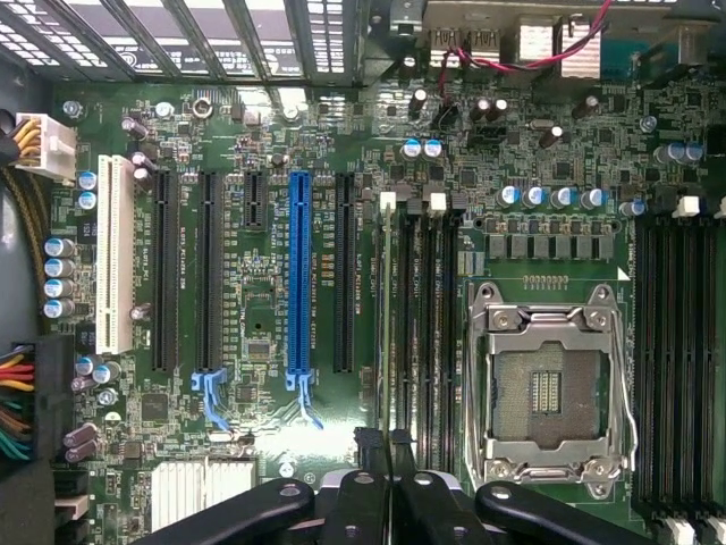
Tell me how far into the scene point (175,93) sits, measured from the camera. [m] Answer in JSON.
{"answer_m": 0.210}

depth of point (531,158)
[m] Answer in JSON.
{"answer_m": 0.216}

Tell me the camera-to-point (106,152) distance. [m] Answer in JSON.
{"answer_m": 0.208}

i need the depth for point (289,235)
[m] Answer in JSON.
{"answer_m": 0.205}

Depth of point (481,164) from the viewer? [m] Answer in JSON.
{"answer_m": 0.215}

